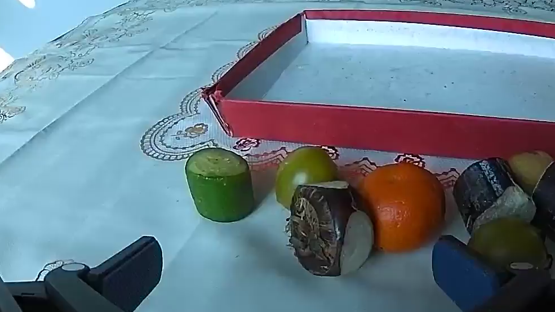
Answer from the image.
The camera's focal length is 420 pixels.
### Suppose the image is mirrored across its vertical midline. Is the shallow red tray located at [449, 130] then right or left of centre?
Left

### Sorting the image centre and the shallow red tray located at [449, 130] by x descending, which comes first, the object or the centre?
The object

